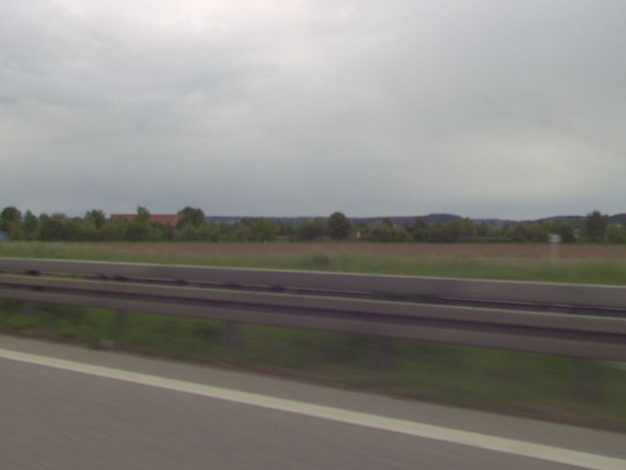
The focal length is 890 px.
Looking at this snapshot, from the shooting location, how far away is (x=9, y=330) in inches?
448

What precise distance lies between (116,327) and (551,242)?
53.7ft

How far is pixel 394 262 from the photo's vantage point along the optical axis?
28.0 m

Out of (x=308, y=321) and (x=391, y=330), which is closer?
(x=391, y=330)

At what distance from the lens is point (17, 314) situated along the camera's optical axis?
1299 centimetres

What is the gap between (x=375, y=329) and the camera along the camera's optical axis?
7.88 m

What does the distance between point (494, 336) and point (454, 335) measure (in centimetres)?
39

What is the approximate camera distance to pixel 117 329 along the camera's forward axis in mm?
11168

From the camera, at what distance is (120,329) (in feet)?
37.7

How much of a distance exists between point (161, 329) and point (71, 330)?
1128 millimetres

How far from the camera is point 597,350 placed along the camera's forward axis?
651 centimetres

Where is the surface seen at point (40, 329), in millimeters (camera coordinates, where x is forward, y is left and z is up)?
(11575, 3561, -1181)

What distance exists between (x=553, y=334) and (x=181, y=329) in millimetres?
5229

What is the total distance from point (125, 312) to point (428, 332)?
13.4ft

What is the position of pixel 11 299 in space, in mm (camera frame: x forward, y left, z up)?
(11816, 4013, -826)

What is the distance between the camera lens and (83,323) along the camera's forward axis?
11055 mm

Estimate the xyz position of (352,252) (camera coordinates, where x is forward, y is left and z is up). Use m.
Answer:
(31.07, -1.37, -0.57)

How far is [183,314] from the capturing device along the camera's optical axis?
31.2 ft

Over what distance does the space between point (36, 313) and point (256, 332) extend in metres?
3.65
